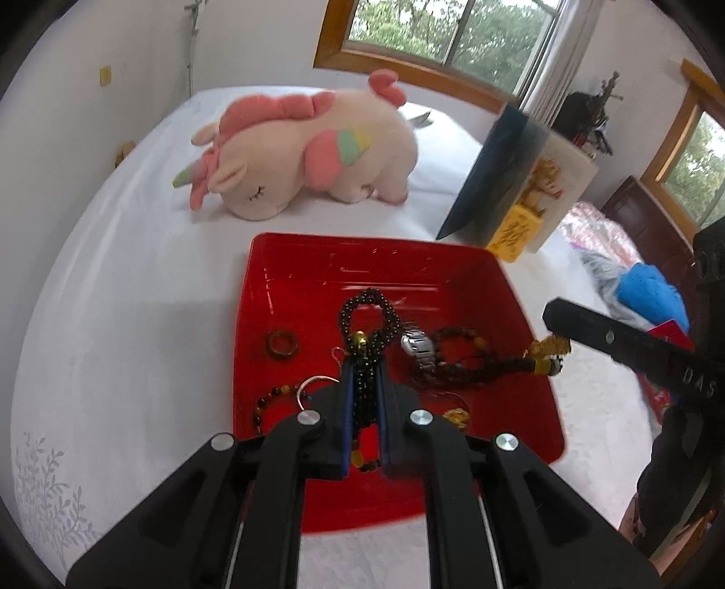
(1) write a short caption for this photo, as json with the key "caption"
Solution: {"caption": "a black gripper holding dark beads over a red tray of jewelry"}
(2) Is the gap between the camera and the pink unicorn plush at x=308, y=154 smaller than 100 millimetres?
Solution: No.
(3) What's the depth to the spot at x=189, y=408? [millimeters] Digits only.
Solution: 189
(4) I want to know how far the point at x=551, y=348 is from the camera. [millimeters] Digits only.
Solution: 124
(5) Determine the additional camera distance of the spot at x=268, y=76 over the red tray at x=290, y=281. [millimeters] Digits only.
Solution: 859
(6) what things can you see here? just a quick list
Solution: unicorn plush, red tray, beaded jewelry, watch, ring, card, black gripper, windows
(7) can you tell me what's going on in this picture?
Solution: a black gripper is reaching over a red tray of bracelets and other jewelry on a white-covered table, with a soft unicorn toy lying behind it.
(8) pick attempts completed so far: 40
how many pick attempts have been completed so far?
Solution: 40 pick attempts have been completed so far.
